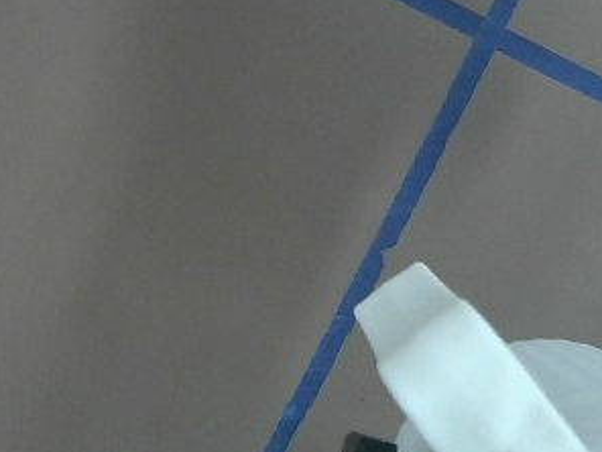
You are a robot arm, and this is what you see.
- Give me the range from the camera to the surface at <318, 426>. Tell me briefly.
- Close to 0.421 m.
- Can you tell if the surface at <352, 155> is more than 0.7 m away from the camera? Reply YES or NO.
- NO
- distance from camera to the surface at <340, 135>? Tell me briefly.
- Close to 0.397 m.
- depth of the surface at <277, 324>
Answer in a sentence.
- It's 0.413 m away.
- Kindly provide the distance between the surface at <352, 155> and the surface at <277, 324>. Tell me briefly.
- Somewhere around 0.080 m.
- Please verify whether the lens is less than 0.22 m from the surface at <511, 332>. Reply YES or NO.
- NO
